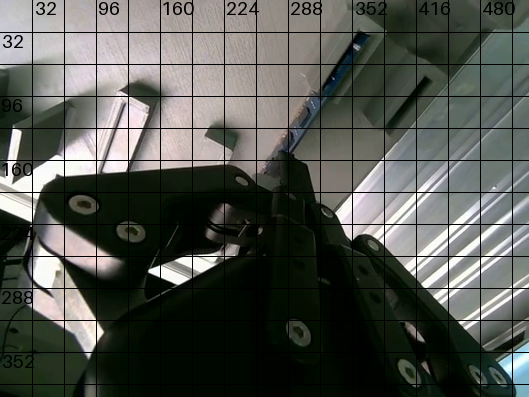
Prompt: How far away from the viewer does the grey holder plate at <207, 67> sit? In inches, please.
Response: Somewhere near 6.4 inches.

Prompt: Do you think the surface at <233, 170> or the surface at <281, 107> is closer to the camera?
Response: I'd say the surface at <233, 170>.

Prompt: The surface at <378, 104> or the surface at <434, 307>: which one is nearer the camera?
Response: It's the surface at <434, 307>.

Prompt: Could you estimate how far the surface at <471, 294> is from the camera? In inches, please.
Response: Looks like 9.7 inches.

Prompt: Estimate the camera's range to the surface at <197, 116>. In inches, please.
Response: 6.9 inches.

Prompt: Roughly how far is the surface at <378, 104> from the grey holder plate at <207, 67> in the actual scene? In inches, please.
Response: 3.4 inches or so.

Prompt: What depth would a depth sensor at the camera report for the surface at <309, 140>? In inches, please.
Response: I'd say 7.1 inches.

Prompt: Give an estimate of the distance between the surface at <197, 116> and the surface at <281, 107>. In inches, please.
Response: Best guess: 1.8 inches.

